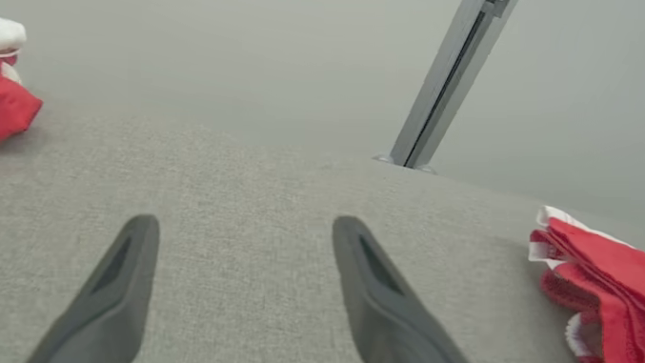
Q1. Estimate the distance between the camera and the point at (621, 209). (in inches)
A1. ~32.2 inches

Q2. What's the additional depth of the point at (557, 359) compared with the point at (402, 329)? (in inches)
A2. ~6.9 inches

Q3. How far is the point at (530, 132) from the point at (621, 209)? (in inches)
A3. ~8.9 inches

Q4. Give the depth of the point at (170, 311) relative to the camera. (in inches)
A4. ~7.8 inches

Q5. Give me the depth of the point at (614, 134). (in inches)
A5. ~29.5 inches

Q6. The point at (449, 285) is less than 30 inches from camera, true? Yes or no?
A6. Yes

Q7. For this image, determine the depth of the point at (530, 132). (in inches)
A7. ~29.2 inches

